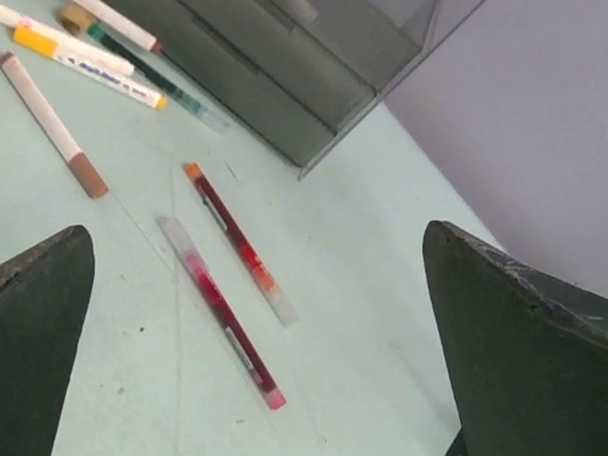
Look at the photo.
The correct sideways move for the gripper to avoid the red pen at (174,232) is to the right.
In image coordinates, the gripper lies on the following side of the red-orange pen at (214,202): right.
